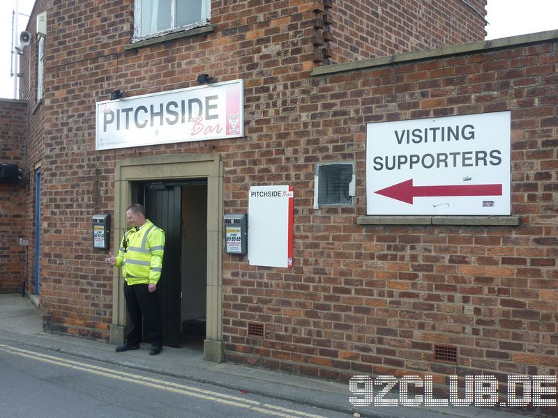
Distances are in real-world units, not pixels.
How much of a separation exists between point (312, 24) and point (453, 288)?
351 cm

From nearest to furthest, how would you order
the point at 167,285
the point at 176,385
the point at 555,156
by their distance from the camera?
the point at 555,156 < the point at 176,385 < the point at 167,285

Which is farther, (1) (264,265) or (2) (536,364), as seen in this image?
(1) (264,265)

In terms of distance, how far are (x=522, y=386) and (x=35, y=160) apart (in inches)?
450

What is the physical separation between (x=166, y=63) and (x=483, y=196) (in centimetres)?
489

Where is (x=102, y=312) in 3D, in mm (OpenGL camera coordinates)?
(-2682, -1571, -9500)

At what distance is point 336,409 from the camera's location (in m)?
6.26

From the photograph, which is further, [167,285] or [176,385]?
[167,285]

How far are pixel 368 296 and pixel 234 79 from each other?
331cm

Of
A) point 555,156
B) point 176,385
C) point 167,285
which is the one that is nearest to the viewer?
point 555,156

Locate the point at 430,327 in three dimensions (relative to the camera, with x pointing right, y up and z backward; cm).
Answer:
(158, -124, -652)

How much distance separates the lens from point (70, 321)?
32.5 ft

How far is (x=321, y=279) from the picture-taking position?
7312 mm

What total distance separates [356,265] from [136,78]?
448 cm

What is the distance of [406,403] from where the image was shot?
252 inches

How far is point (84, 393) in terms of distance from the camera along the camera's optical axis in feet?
22.1

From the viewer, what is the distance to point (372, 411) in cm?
614

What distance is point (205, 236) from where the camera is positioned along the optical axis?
11.4m

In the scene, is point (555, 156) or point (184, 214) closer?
point (555, 156)

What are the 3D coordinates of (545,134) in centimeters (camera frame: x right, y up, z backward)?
(252, 71, -593)

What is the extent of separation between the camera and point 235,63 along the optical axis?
8.16 m

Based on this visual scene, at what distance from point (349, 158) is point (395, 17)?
3.38m

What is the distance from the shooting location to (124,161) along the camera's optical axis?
927 centimetres
